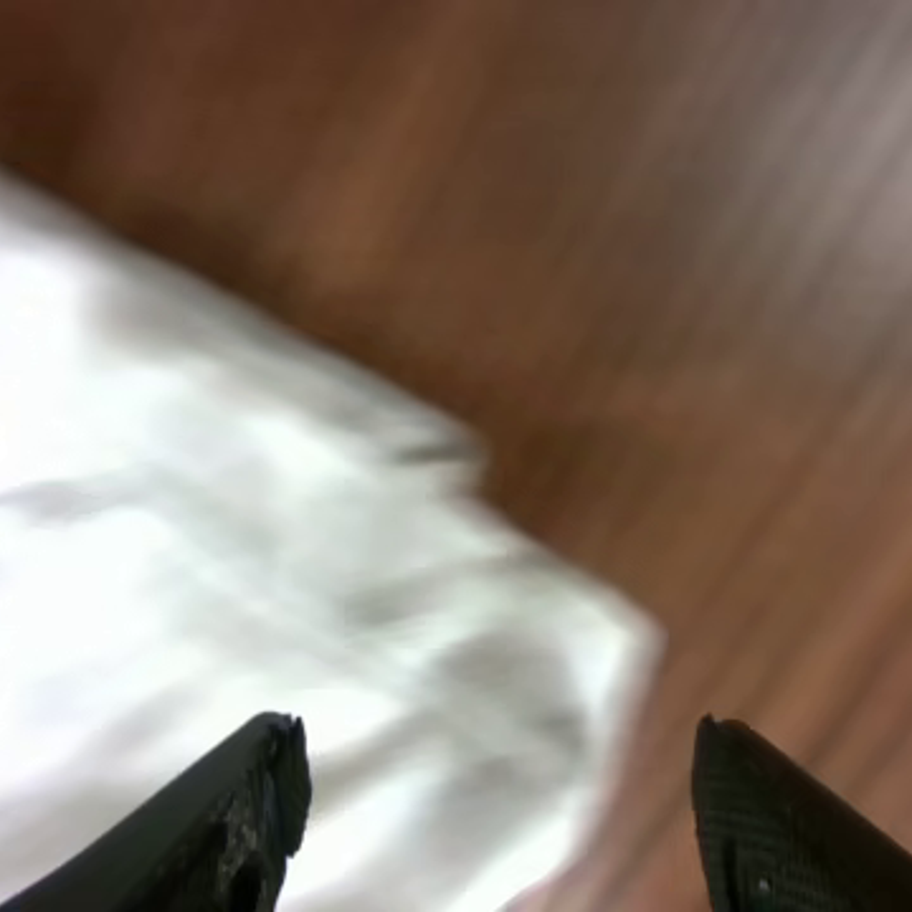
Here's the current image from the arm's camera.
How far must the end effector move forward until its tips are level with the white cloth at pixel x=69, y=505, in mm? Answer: Still 40 mm.
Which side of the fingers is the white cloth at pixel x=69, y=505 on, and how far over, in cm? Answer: That's 6.7 cm to the left.
